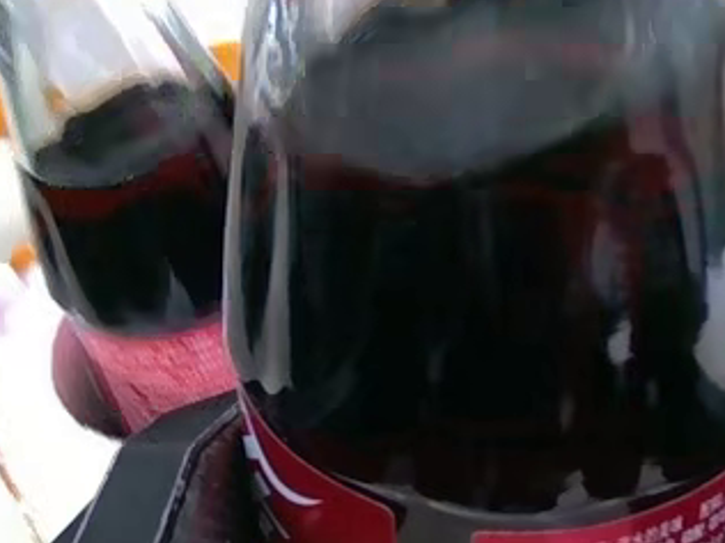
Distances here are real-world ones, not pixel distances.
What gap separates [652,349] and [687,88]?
1.8 centimetres

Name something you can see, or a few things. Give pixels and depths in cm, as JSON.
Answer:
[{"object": "labelled bottle", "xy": [515, 397], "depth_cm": 6.3}]

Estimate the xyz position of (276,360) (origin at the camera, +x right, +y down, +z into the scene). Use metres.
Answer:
(-0.007, 0.007, 0.071)

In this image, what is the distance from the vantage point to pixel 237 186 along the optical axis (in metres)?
0.076

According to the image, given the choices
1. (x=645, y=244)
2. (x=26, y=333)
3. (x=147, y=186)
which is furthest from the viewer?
(x=26, y=333)

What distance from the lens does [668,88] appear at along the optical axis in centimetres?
6.3

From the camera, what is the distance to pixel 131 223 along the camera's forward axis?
14.4cm

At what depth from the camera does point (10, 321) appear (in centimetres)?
18.0

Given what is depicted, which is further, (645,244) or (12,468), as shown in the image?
(12,468)

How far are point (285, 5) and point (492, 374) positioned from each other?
32 millimetres

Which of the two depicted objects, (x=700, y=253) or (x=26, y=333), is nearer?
(x=700, y=253)

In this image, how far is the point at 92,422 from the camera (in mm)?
162

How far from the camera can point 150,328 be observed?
0.150m

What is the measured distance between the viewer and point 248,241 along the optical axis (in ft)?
0.240

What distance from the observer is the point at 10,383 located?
169 millimetres

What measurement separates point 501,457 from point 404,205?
19 mm

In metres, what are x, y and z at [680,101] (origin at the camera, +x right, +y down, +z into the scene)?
(0.022, -0.011, 0.063)

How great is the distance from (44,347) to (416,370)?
0.130 m
